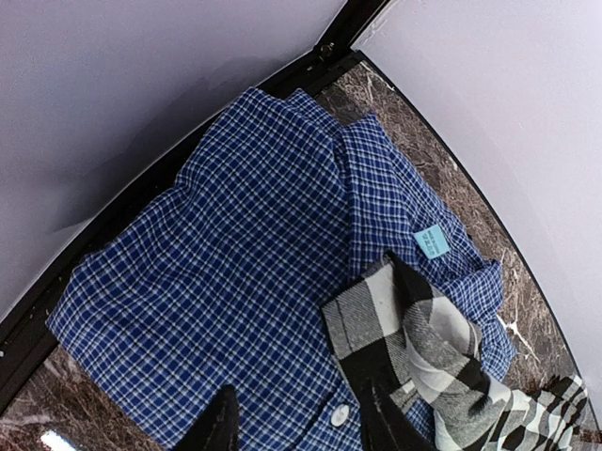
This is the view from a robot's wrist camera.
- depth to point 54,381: 148 mm
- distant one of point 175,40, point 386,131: point 386,131
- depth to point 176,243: 147 mm
